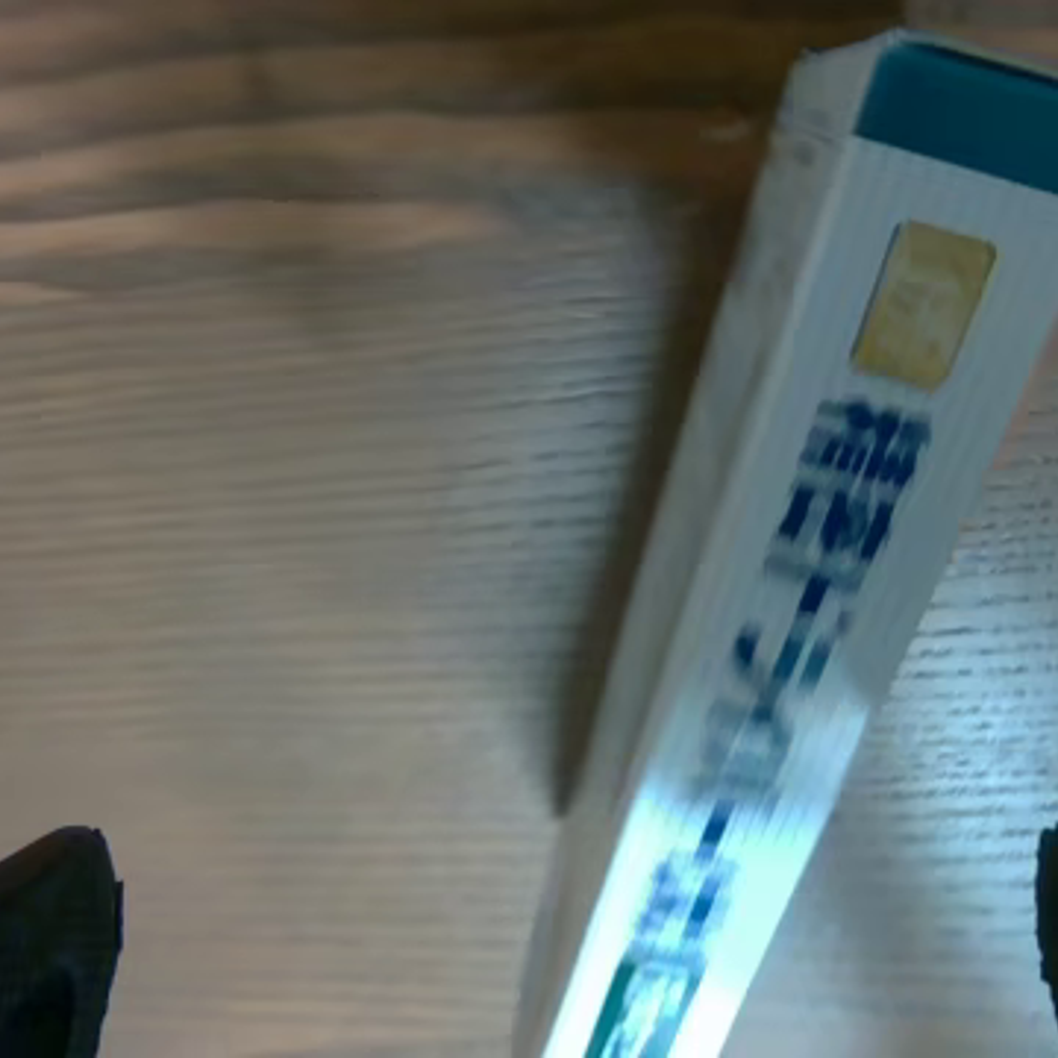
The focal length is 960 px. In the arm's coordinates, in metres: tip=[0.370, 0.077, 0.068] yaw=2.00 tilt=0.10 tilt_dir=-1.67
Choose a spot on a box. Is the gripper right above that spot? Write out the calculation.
Box: at (947, 157)
Spot straight below the gripper: (606, 846)
Error right in the picture ~ 0.024 m
Error up in the picture ~ 0.067 m
Picture right, in the arm's axes = (cos(yaw), sin(yaw)) = (cos(2.00), sin(2.00)) = (-0.416, 0.909)
Picture up, in the arm's axes = (-sin(yaw), cos(yaw)) = (-0.909, -0.416)
Move = error right * picture right + error up * picture up = 0.024 * (-0.416, 0.909) + 0.067 * (-0.909, -0.416) = (-0.071, -0.006) m
Target = tip + move = (0.370, 0.077) + (-0.071, -0.006) = (0.299, 0.071) m
Distance to move = sqrt((-0.071)**2 + (-0.006)**2) = 0.071 m
Lined up (within 0.02 m)? 0.071 >= 0.02, so no
